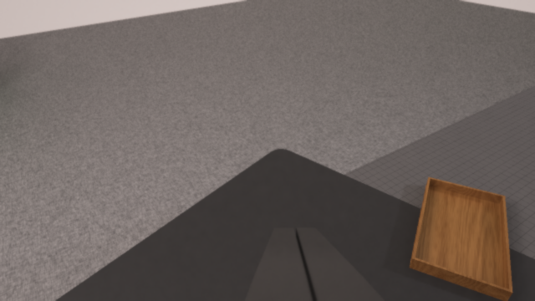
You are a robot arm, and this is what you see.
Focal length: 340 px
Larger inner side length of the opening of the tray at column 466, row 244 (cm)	11.9
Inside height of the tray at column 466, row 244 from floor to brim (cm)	1.0
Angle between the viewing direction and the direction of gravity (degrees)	56
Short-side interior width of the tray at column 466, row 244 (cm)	7.0
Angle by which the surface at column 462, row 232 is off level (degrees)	0
